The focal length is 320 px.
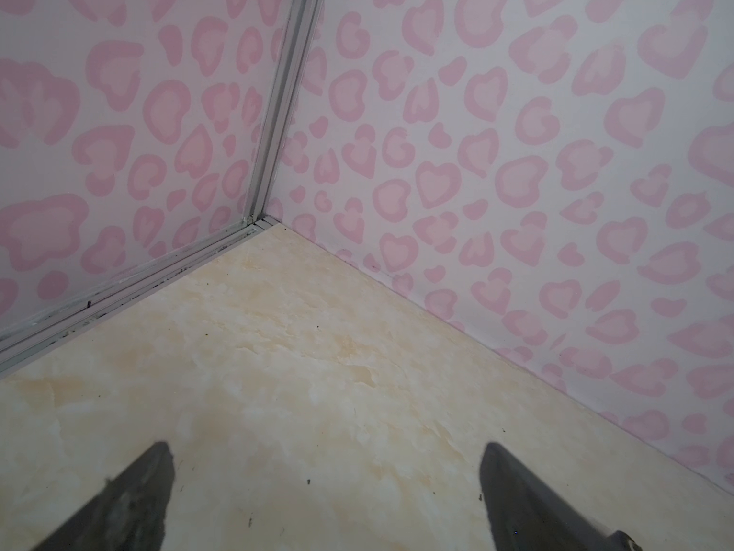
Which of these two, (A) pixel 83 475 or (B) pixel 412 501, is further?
(B) pixel 412 501

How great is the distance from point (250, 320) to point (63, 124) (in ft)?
0.868

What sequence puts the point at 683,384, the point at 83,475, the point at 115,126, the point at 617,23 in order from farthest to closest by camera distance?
the point at 683,384, the point at 617,23, the point at 115,126, the point at 83,475

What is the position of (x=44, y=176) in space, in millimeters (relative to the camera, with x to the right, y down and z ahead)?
(-310, -90, 268)

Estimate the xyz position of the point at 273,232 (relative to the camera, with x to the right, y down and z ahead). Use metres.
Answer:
(-0.179, -0.076, 0.583)

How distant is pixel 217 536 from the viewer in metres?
0.223

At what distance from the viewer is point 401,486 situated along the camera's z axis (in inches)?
12.77

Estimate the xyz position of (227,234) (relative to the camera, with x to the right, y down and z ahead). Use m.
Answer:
(-0.269, -0.073, 0.582)

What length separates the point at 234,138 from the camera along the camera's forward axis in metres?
0.508

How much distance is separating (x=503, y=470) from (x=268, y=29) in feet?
1.888

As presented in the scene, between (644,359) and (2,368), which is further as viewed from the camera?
(644,359)

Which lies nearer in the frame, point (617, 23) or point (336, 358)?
point (336, 358)

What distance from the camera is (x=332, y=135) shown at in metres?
0.573

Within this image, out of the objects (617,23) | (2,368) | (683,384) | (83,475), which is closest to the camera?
(83,475)

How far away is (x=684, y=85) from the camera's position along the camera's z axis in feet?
1.478

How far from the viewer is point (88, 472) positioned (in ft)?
0.693

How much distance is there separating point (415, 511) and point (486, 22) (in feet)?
1.865

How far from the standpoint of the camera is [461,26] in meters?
0.477

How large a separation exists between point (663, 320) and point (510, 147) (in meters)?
0.333

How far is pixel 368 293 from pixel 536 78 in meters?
0.374

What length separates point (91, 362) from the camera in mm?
266

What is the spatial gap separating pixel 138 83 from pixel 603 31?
1.840ft

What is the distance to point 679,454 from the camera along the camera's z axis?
24.21 inches
